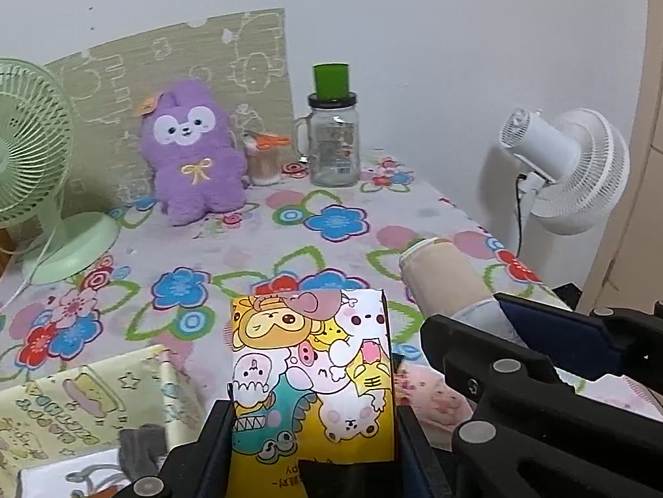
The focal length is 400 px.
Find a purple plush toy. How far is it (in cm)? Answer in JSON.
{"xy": [192, 159], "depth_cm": 52.2}
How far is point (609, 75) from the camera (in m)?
0.741
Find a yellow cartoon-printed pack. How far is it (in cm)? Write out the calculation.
Position in the image: (313, 368)
Edges: (235, 413), (396, 413)
Span in pixels = 396 - 235 = 161 px
Actual span ≈ 4.4 cm
Distance from the camera = focal length * actual span / span in pixels = 400 * 4.4 / 161 = 10.9 cm
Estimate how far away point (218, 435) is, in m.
0.095
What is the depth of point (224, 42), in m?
0.529
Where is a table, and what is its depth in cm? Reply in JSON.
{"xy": [339, 244], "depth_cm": 48.6}
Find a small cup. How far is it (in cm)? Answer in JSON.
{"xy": [264, 159], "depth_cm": 60.0}
